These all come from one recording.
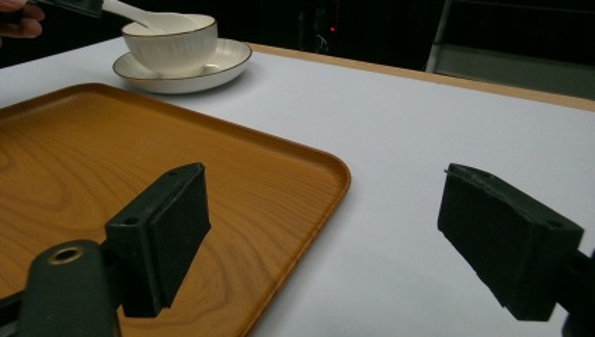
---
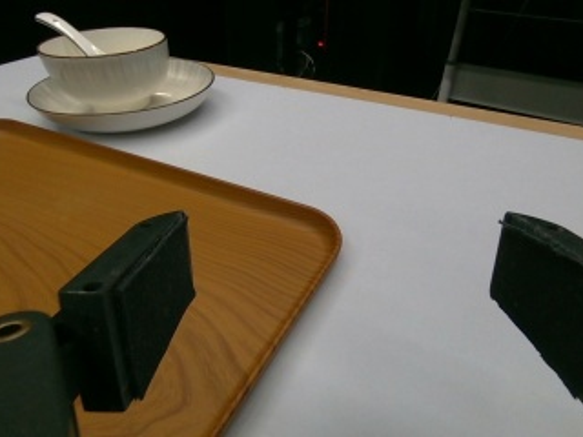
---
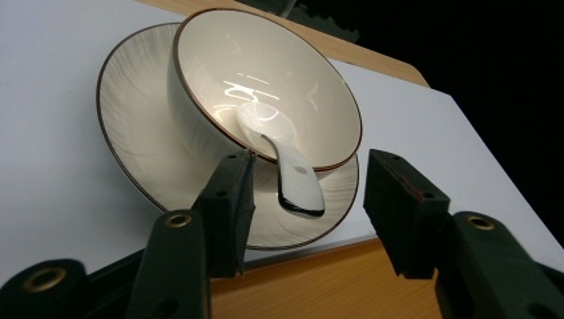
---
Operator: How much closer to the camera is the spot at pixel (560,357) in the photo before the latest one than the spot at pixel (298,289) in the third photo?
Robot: 4.5 inches
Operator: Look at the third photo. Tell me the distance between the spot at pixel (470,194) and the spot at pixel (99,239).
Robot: 15.3 inches
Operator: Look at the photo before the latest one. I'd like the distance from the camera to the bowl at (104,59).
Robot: 14.7 inches
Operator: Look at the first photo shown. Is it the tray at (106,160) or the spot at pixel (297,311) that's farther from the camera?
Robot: The tray at (106,160)
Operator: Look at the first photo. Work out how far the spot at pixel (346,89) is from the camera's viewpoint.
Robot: 15.7 inches
